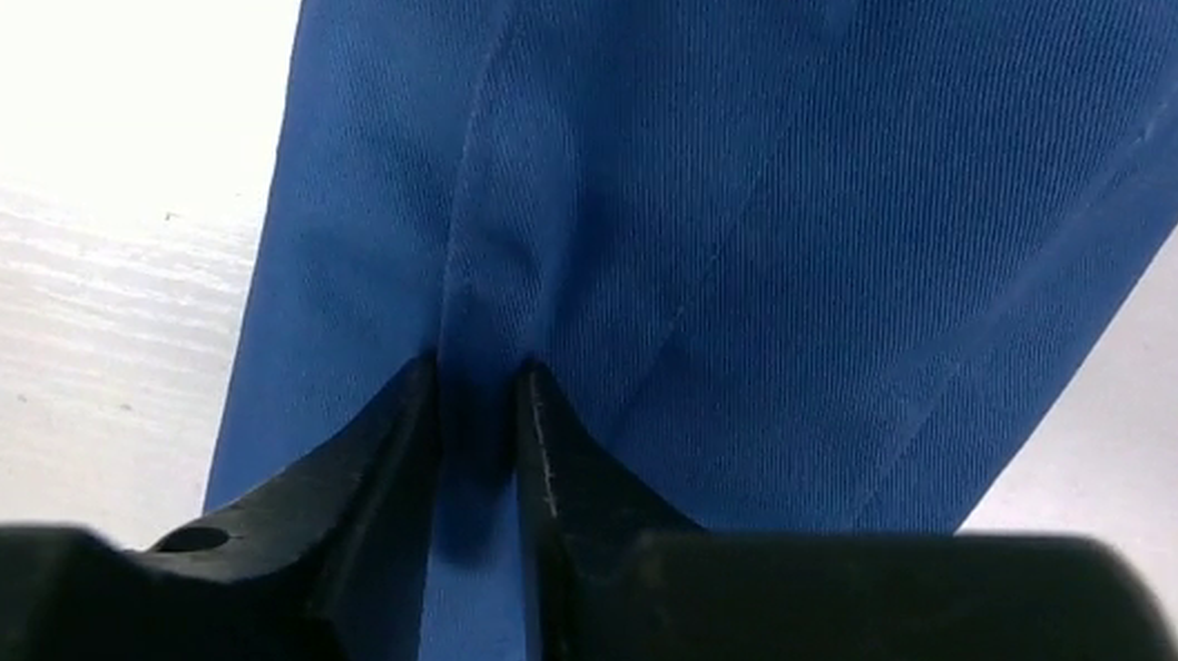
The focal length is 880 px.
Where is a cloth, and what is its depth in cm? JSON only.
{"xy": [749, 83], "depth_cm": 12.5}
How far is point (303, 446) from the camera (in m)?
0.15
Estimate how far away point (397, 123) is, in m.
0.13
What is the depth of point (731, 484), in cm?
14.9
